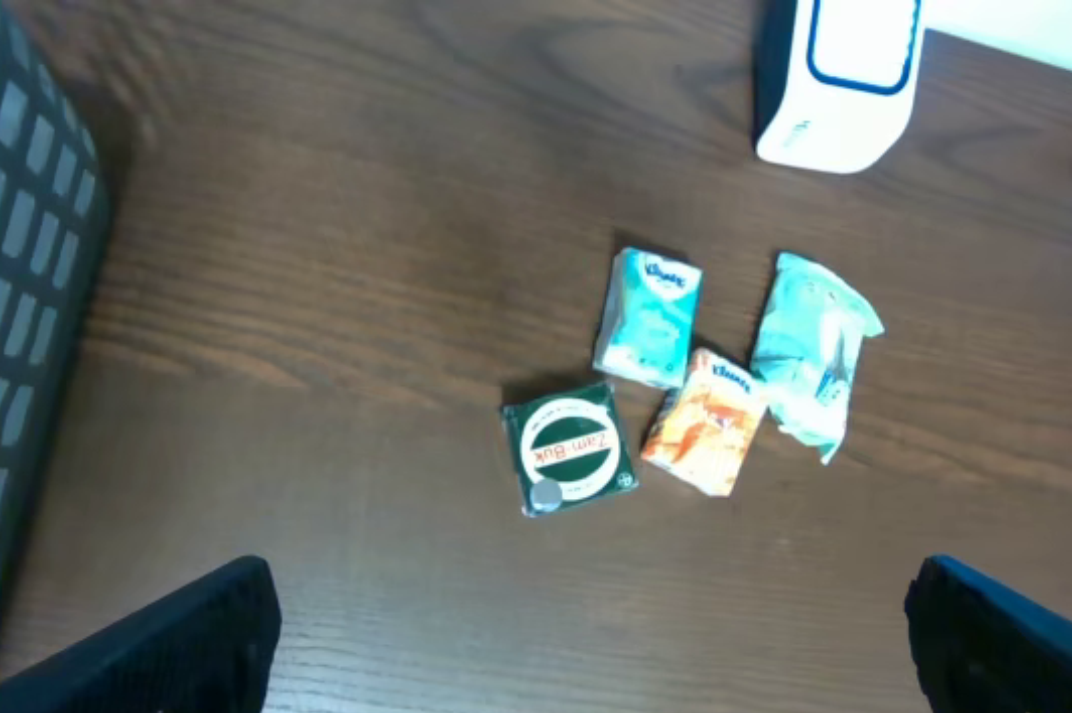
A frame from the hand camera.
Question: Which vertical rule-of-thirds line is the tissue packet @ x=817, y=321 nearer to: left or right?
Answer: right

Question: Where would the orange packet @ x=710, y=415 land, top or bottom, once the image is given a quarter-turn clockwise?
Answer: bottom

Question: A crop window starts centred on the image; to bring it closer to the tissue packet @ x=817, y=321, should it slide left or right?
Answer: right

